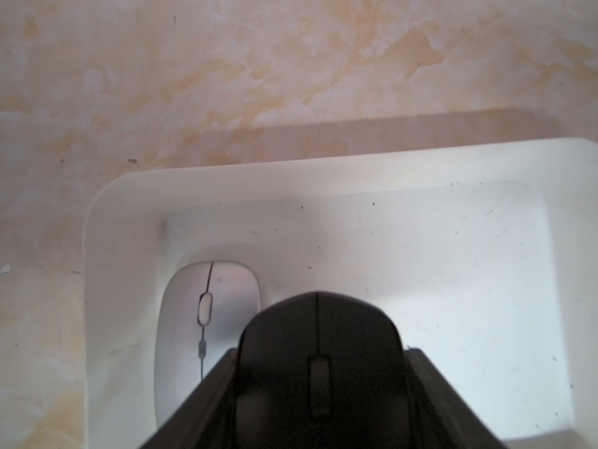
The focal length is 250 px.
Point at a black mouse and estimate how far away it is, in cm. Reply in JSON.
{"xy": [321, 381], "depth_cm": 7.5}
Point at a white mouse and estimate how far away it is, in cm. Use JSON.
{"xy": [212, 300], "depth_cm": 13.6}
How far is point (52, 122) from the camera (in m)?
0.166
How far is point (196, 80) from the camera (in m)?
0.170
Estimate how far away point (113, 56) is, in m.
0.170
